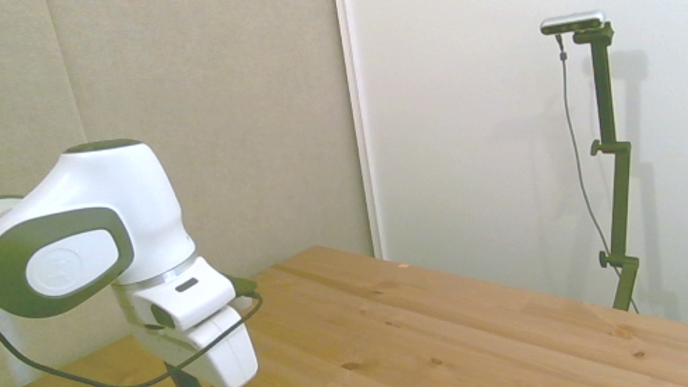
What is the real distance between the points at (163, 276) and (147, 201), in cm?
7.5
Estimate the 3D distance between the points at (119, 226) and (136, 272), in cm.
5.7
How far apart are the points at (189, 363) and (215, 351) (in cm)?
7.3
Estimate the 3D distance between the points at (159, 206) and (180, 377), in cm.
22.7
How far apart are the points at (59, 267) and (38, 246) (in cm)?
2.4
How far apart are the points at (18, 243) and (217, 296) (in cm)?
16.6
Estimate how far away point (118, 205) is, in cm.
49.3
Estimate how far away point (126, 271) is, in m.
0.509
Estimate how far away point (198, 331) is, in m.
0.506
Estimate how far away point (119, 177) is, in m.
0.494
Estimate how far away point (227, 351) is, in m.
0.515
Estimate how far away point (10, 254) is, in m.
0.428
